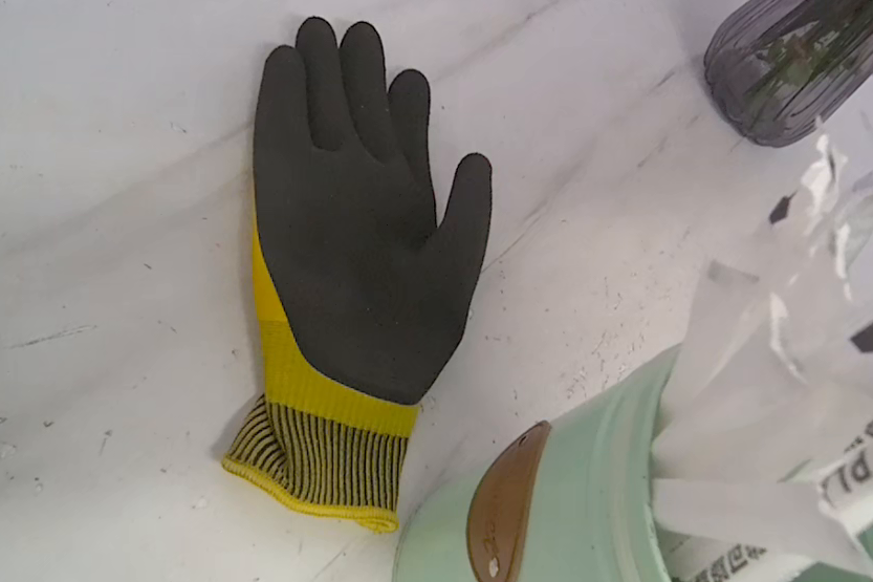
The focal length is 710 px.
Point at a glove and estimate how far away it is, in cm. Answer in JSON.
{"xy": [364, 273], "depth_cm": 32.3}
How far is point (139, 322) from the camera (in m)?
0.286
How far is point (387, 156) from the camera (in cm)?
34.9
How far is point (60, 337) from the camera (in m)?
0.271
